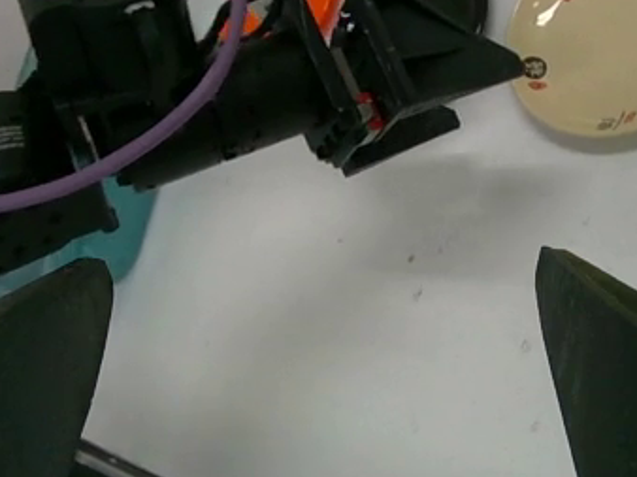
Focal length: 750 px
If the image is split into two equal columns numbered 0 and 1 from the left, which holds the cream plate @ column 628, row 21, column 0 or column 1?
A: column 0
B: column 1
B
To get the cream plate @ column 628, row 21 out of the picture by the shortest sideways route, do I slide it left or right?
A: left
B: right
B
